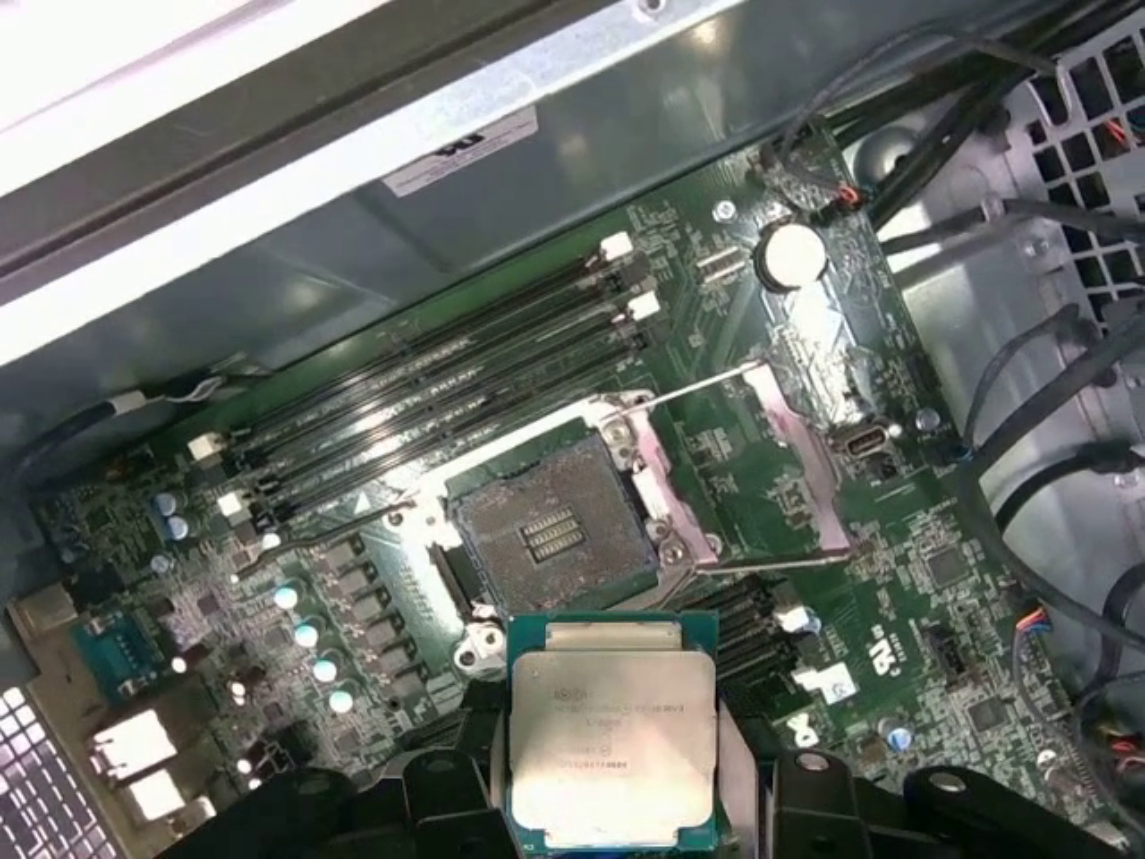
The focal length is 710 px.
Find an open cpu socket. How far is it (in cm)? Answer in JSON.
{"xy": [550, 530], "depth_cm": 24.7}
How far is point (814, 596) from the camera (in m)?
0.254
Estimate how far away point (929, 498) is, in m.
0.251
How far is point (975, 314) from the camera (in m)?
0.258
